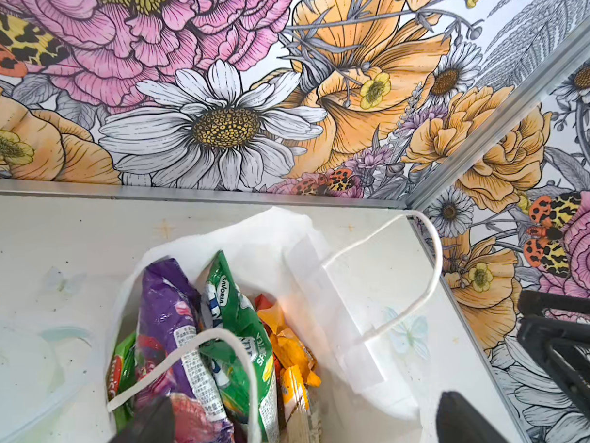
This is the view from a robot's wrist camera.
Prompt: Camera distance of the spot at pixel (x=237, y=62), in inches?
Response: ~17.6 inches.

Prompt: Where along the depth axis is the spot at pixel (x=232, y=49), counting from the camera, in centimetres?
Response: ~43.1 centimetres.

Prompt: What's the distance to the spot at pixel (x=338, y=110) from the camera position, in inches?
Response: ~22.3 inches.

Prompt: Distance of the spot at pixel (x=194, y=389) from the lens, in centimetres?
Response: ~20.5 centimetres.

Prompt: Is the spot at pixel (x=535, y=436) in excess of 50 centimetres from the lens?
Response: Yes.

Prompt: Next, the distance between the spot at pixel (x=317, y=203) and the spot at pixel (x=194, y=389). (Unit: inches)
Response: ~21.7 inches.

